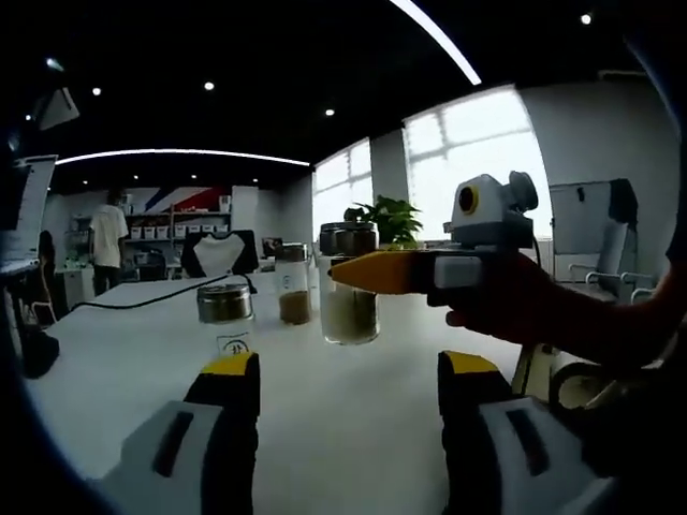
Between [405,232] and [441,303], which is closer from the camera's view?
[441,303]

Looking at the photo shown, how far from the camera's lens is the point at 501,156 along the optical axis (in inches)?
71.28

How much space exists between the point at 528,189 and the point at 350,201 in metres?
3.611

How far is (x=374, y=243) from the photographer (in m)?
0.161

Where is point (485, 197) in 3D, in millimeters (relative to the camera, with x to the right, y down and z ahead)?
(111, -49, 158)

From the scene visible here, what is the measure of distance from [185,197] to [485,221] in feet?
17.997

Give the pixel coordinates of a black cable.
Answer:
[148,302]

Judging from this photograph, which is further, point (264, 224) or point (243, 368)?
point (264, 224)

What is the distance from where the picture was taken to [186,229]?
3811mm

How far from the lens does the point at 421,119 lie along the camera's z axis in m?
2.513

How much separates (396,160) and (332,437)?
3.140 metres

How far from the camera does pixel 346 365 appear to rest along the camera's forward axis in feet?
0.664

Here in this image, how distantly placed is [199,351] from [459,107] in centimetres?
306.1

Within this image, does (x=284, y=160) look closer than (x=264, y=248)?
No

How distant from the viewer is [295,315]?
33.0cm

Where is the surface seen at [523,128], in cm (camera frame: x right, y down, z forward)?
(178.9, -133.6, 153.8)

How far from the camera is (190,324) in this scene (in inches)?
11.40

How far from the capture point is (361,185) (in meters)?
3.455

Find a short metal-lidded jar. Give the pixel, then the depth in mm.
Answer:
[225,318], 133 mm
